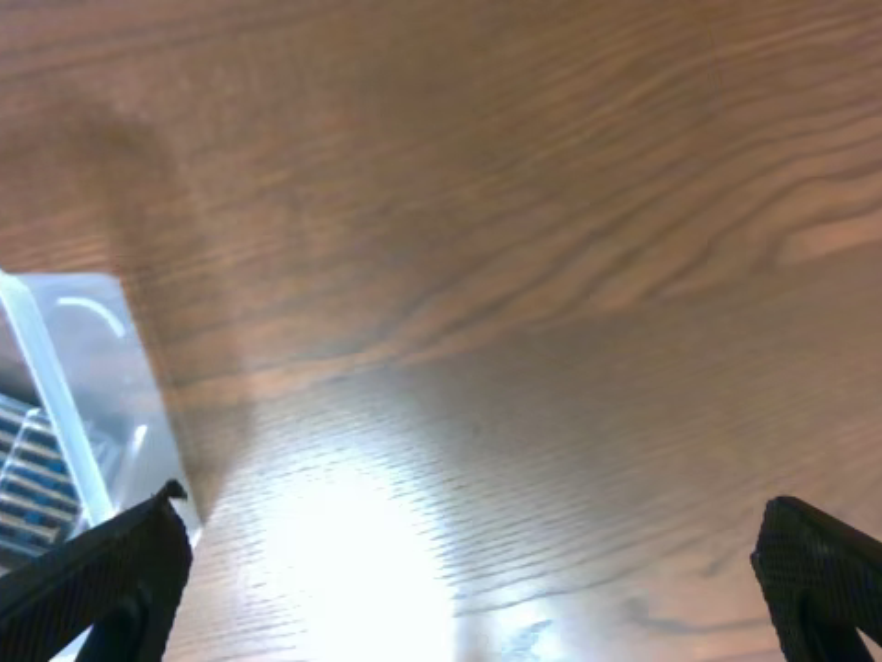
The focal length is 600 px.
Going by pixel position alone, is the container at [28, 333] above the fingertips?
Yes.

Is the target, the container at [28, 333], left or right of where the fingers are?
Left.

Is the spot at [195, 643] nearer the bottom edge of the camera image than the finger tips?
Yes.

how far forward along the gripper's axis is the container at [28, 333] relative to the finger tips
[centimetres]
13.4 cm.

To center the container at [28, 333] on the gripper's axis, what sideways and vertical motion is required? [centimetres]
17.1 cm to the left / 2.6 cm down.

